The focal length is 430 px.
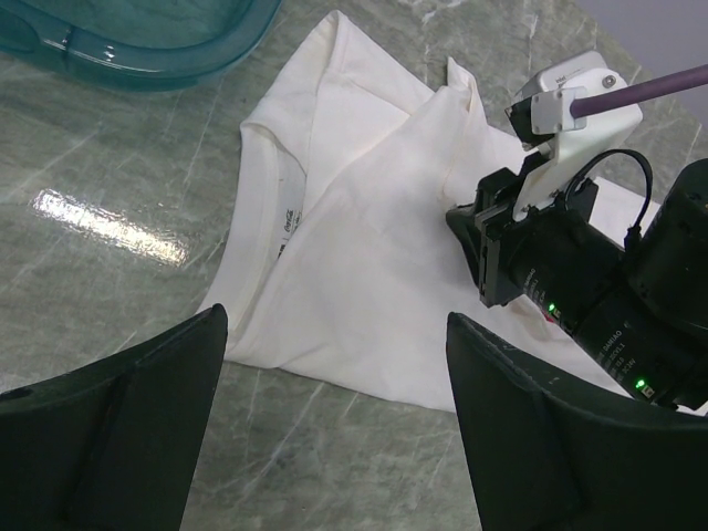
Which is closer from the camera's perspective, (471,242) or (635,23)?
(471,242)

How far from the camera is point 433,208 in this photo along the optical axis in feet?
1.234

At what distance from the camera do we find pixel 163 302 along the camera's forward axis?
0.929ft

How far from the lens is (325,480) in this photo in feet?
1.064

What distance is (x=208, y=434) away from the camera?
0.952ft

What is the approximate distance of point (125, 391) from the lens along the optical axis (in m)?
0.084

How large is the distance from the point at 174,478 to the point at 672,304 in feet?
0.655

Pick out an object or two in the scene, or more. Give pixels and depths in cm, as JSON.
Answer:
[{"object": "collar", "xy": [290, 218], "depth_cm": 31.9}]

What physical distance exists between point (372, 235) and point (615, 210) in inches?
13.02

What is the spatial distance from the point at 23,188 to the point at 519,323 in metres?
0.396

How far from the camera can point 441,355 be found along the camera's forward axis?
1.204 ft

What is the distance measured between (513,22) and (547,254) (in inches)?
13.05

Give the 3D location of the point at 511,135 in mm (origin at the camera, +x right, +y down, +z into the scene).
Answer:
(162, -135, 439)

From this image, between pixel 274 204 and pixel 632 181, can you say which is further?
pixel 632 181

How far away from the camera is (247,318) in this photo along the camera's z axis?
297 mm

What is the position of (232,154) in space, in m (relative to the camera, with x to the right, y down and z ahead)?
(-0.086, -0.082, 0.310)

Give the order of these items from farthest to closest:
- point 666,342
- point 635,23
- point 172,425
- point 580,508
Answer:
point 635,23
point 666,342
point 172,425
point 580,508

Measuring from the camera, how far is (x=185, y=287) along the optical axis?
290mm
